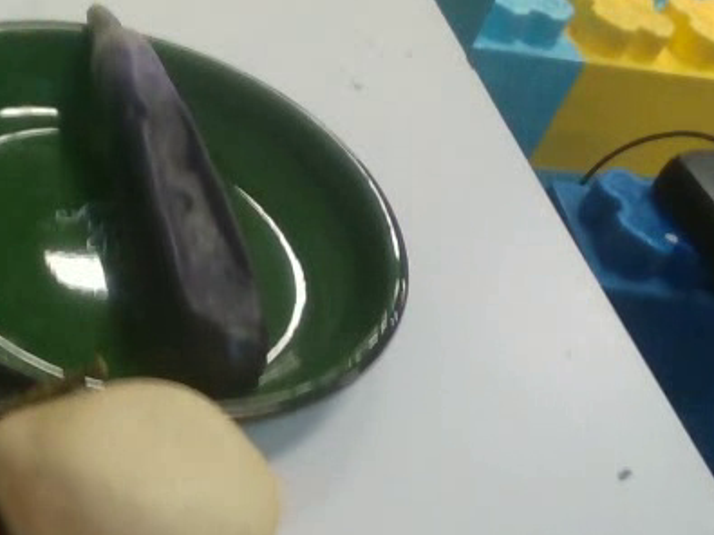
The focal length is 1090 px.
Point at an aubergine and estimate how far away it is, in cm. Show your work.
Position in the image: (199, 270)
Edges: (127, 213), (221, 182)
Size in pixels = √((221 - 127)² + (213 - 182)²) = 99 px
True size ≈ 3.9 cm
Distance from the camera = focal length · true size / size in pixels = 1090 · 3.9 / 99 = 42.9 cm
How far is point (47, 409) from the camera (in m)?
0.317
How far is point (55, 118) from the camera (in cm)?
47.5
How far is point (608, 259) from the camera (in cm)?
100.9
